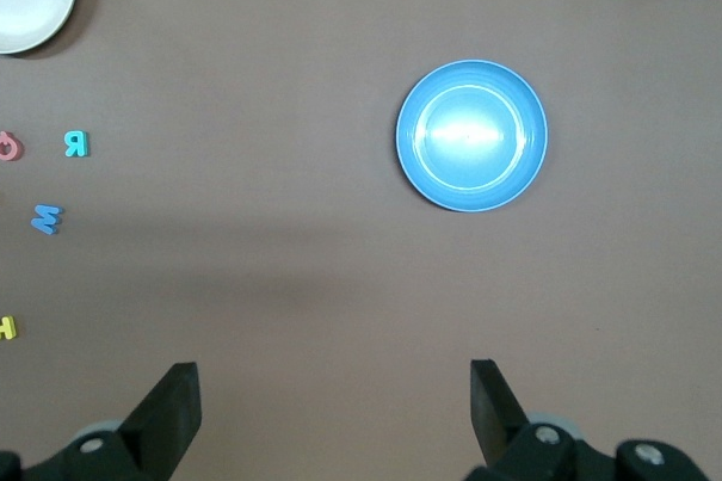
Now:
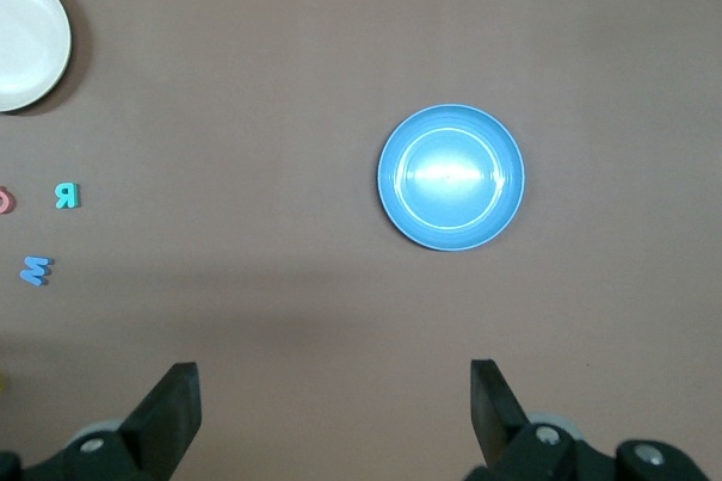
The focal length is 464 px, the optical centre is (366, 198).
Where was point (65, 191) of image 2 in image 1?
[74, 139]
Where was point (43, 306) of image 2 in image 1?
[54, 254]
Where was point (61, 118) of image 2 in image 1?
[68, 63]
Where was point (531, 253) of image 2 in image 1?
[549, 217]
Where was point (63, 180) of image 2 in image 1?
[72, 128]
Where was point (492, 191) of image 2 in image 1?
[512, 152]
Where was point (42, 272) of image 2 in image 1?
[53, 221]
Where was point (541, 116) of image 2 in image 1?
[567, 75]
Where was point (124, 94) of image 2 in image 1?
[134, 39]
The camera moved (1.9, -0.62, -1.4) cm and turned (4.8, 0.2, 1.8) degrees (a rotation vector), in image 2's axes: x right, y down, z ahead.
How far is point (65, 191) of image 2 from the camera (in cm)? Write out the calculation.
Match in image 1: (74, 139)
Lens distortion: small
Without the rotation = (74, 139) rotated by (-4.8, -0.2, -1.8) degrees = (72, 187)
Parallax in x = 72 - 65 = 7 px, too small to triangulate
Depth by eye ≈ 63.2 cm
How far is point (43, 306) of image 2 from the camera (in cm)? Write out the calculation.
Match in image 1: (54, 254)
Lens distortion: small
Without the rotation = (54, 254) rotated by (-4.8, -0.2, -1.8) degrees = (50, 304)
Parallax in x = 50 - 43 = 7 px, too small to triangulate
Depth by eye ≈ 63.3 cm
